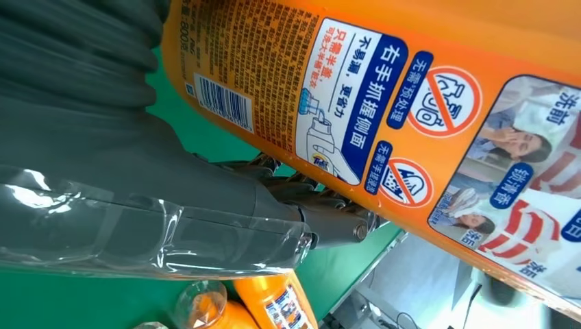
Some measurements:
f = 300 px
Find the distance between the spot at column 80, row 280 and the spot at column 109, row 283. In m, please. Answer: 0.027
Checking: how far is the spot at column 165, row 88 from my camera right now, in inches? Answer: 10.3
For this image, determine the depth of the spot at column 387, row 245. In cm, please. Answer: 66.9
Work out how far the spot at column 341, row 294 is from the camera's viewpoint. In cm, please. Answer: 63.7
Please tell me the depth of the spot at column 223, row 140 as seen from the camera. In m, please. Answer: 0.316
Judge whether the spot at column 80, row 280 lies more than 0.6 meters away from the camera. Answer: No.
